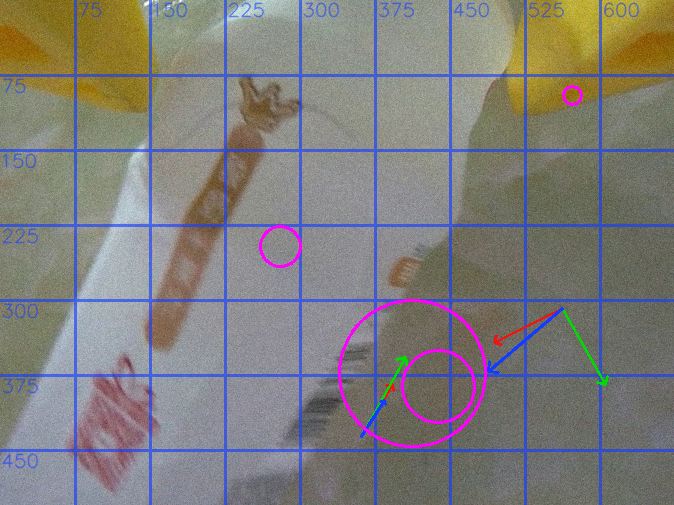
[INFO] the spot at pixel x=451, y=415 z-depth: 5 inches
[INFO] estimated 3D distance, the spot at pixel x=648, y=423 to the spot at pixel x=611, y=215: 2 inches
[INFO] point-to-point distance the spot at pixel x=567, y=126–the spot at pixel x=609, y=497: 4 inches
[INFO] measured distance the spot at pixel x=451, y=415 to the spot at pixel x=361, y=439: 1 inch
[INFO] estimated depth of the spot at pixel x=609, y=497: 5 inches
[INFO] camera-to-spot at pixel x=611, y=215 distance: 5 inches
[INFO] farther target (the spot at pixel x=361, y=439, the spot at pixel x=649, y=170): the spot at pixel x=361, y=439
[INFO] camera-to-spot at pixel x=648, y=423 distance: 5 inches
